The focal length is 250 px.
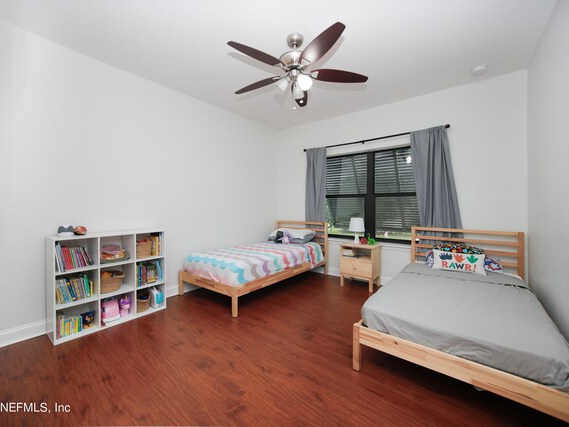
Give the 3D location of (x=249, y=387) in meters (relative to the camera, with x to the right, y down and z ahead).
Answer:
(-0.24, 1.18, 1.68)

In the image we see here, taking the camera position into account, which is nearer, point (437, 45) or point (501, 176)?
point (437, 45)

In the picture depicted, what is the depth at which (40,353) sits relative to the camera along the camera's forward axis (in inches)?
78.7

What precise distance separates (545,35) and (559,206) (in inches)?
59.7

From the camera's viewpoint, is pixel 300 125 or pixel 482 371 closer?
pixel 482 371

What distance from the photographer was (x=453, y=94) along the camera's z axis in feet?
10.8

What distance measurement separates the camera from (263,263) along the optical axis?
120 inches

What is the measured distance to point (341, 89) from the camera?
10.7 ft

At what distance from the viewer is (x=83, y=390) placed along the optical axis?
162 centimetres

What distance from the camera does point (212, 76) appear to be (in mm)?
2938

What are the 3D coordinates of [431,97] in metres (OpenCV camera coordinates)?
(2.01, -1.59, 3.44)

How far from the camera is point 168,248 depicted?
329cm

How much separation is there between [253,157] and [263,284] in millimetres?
2436

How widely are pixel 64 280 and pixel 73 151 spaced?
128 cm

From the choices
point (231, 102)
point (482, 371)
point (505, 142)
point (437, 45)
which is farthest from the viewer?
point (231, 102)

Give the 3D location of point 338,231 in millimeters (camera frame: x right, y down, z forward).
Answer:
(977, 328, 4535)

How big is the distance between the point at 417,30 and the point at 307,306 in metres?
3.00

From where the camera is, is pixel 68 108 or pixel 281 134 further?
pixel 281 134

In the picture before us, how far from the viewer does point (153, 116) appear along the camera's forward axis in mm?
3115

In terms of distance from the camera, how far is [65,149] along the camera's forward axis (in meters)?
2.43

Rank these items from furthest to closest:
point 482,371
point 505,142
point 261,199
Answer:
point 261,199
point 505,142
point 482,371

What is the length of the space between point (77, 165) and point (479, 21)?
12.9 feet

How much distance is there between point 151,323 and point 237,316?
2.89 ft
